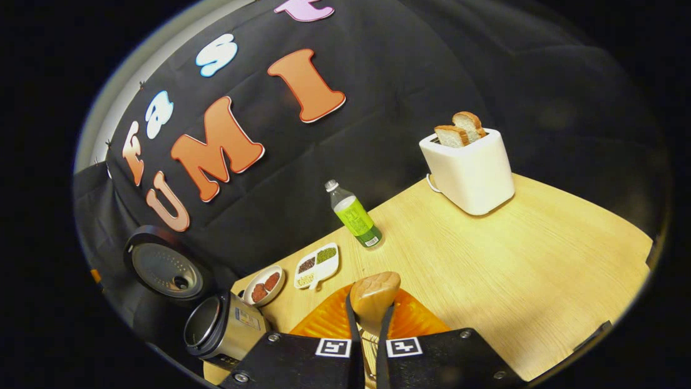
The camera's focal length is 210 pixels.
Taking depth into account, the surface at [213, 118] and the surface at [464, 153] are 769 millimeters apart.
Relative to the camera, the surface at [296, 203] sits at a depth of 703 millimeters.
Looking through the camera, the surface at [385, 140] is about 633 millimeters away.
